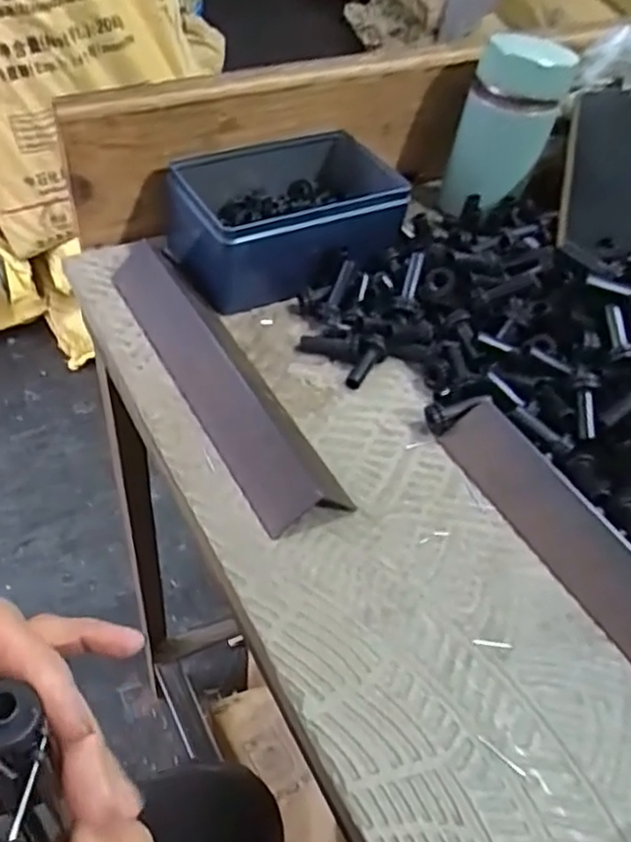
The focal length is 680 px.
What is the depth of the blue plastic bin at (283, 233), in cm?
47.8
